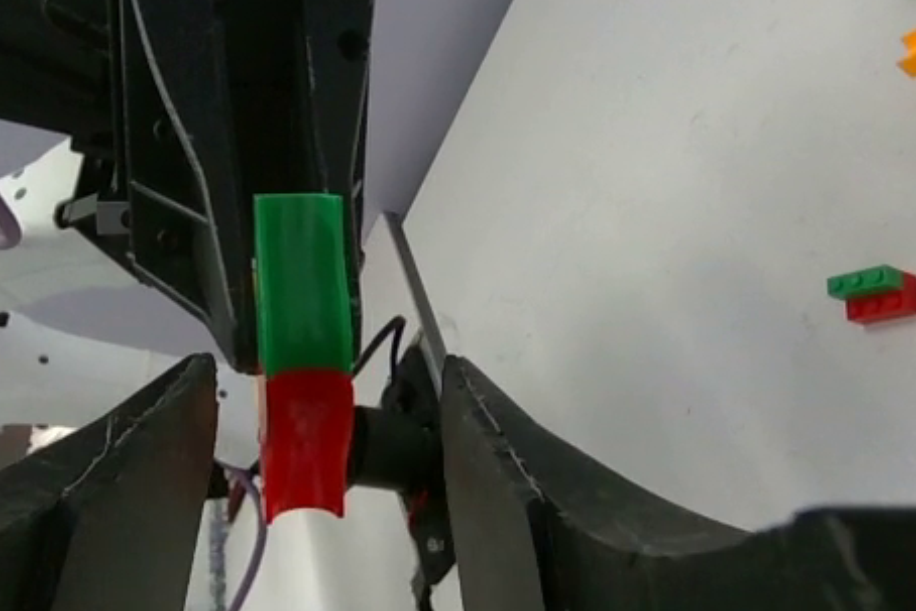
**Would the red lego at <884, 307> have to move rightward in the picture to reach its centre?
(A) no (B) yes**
A

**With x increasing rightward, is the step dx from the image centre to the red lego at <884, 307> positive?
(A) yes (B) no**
A

